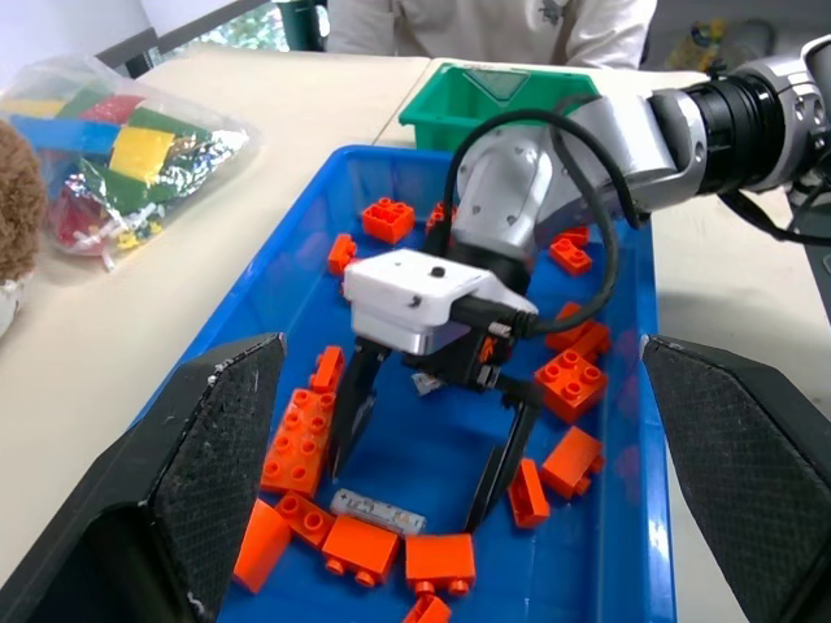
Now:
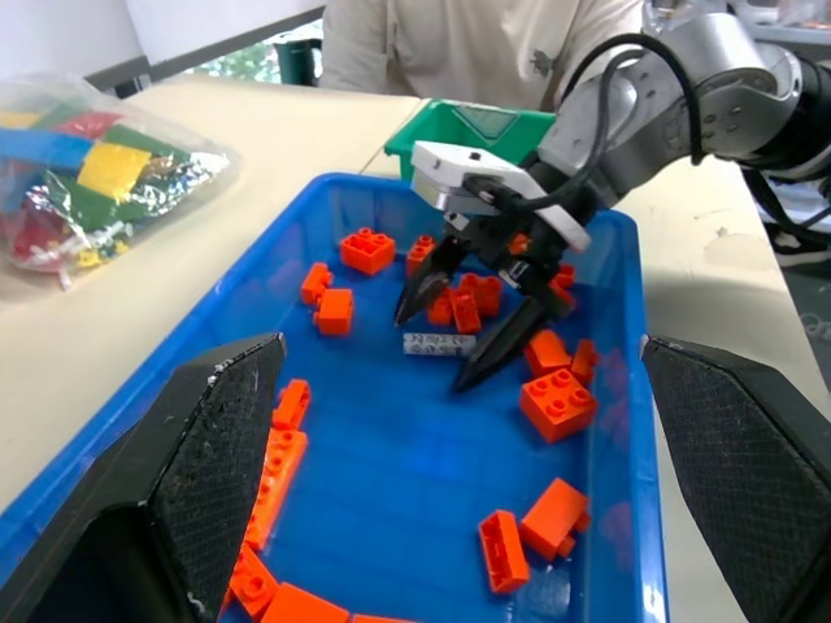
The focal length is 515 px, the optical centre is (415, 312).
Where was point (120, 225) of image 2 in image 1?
[152, 206]
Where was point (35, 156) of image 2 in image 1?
[68, 145]
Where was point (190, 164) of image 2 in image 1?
[212, 142]
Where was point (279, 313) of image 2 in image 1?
[309, 284]
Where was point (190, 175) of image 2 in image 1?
[213, 154]
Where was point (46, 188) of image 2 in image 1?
[82, 176]
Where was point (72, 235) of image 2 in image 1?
[109, 219]
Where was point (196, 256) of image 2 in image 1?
[225, 232]
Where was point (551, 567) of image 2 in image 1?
[569, 505]
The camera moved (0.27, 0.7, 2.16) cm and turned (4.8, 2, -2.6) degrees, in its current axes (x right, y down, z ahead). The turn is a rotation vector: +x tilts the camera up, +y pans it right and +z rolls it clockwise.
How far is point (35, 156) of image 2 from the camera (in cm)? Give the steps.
Match in image 1: (68, 145)
Lens distortion: small
With the camera's turn undone = (68, 145) rotated by (-4.8, -2, 2.6) degrees = (57, 172)
Disparity in x = 57 − 35 = 22 px
Pixels from centre = 57 − 415 = -358 px
Depth = (focal length × move right − pixels from centre × move ahead) / disparity = (515 × 0.27 − (-358) × 2.16) / 22 = (139.05 − (-773.28)) / 22 = 912.33 / 22 = 41.5 cm
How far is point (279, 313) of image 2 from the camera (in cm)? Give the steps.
Match in image 1: (309, 284)
Lens distortion: small
With the camera's turn undone = (309, 284) rotated by (-4.8, -2, 2.6) degrees = (291, 322)
Disparity in x = 291 − 279 = 12 px
Pixels from centre = 291 − 415 = -124 px
Depth = (focal length × move right − pixels from centre × move ahead) / disparity = (515 × 0.27 − (-124) × 2.16) / 12 = (139.05 − (-267.84)) / 12 = 406.89 / 12 = 33.9 cm
